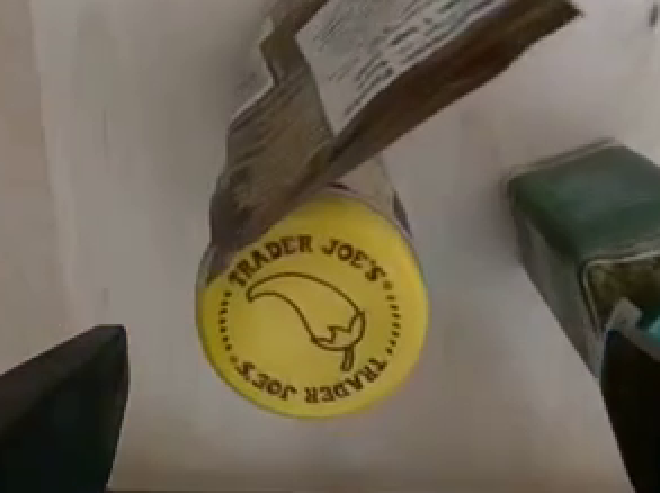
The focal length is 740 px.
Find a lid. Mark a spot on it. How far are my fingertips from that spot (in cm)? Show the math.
Where the fingertips would meet: at (368, 352), depth ~ 10.9 cm
Lid: at (316, 302), depth ~ 14.4 cm
Ahead = object depth - fingertip depth = 14.4 - 10.9 = 3.5 cm
Right of the fingertips ~ -0.7 cm
Down from the fingertips ~ -0.4 cm
Distance = sqrt(ahead**2 + right**2 + down**2) = sqrt(3.5**2 + (-0.7)**2 + (-0.4)**2) = 3.6 cm
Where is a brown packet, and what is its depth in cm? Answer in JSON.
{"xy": [390, 32], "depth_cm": 15.2}
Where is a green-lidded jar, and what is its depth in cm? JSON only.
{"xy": [631, 239], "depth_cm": 18.0}
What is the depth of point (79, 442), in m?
0.088
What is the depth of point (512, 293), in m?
0.266
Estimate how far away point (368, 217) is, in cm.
13.7
